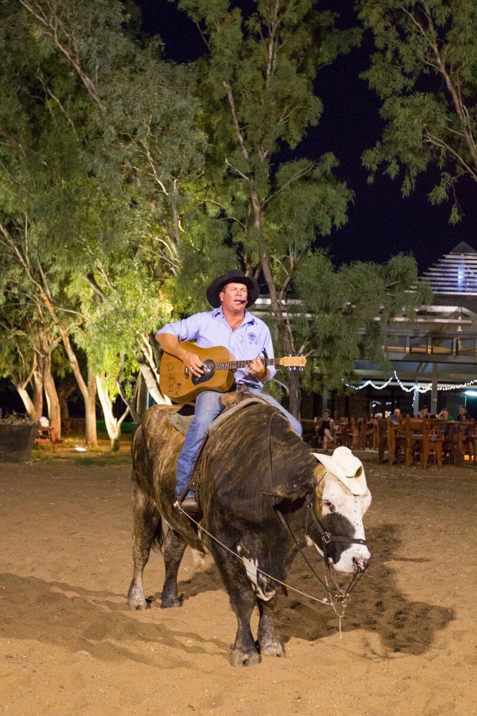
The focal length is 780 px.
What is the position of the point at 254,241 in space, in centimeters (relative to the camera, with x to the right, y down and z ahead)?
(41, -303, 2048)

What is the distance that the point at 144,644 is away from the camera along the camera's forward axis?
495 centimetres

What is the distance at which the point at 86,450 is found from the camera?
971 inches

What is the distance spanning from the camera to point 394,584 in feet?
22.2

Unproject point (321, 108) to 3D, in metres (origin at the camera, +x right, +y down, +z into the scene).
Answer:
(2.29, -6.91, 21.73)

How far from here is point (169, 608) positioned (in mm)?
5980

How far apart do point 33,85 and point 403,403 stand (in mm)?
20294

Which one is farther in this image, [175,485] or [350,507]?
[175,485]

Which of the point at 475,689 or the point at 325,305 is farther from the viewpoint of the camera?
the point at 325,305

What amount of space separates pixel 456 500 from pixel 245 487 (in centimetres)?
907

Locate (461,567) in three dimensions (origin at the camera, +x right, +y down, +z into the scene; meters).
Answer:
(2.10, 1.97, 7.38)

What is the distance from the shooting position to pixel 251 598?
183 inches

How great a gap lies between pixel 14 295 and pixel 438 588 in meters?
26.7

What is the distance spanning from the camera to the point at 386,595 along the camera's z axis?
6.35 meters

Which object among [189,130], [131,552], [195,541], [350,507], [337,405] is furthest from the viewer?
[337,405]

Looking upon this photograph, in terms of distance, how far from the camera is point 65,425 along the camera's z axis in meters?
35.8

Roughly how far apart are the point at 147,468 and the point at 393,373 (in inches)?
793

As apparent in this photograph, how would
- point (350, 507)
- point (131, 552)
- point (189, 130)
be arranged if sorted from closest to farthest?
point (350, 507)
point (131, 552)
point (189, 130)

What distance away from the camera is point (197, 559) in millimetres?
5797

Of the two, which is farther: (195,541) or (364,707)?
(195,541)

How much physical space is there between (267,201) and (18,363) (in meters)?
19.9

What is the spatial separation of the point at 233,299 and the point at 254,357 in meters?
0.42

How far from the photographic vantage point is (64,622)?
545 centimetres
